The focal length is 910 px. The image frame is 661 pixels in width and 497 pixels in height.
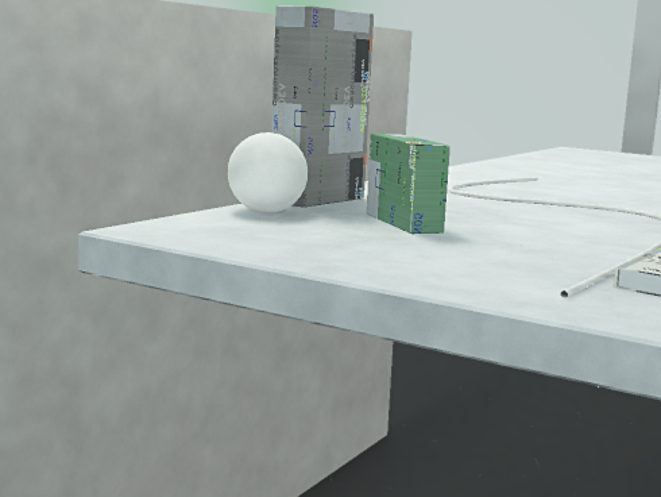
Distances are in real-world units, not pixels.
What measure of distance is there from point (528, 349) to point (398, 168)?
26.7 cm

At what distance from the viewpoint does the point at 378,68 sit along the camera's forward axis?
5.295 ft

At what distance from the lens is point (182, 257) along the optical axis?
23.79 inches

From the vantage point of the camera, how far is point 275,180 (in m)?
0.73

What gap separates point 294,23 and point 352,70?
0.07 meters

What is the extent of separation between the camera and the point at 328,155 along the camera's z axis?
816 mm

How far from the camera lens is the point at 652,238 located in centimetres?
73.3

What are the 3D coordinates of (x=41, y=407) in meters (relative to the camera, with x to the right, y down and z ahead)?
(-0.333, 0.182, 1.061)

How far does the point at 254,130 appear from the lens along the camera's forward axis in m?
1.33

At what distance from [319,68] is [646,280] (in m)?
0.36

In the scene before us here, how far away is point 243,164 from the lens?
73.3cm

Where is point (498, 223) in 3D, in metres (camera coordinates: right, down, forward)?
(0.143, -0.021, 0.769)

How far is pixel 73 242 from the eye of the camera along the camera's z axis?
1.06 meters

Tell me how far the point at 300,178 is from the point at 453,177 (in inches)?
14.43

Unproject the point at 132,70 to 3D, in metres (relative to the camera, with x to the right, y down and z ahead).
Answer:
(-0.238, -0.214, 1.105)

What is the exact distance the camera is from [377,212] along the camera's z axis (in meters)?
0.76

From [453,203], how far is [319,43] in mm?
204
